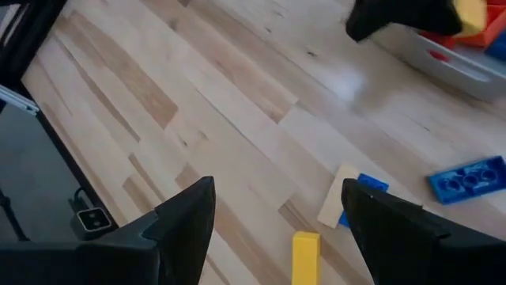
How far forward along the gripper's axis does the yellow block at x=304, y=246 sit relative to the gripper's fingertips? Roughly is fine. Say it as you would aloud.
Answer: Fifteen centimetres.
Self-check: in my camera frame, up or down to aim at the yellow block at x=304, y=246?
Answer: Down.
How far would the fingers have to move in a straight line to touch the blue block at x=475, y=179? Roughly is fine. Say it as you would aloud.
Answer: Twenty-six centimetres.
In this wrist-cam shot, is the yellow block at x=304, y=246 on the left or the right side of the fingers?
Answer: Right.
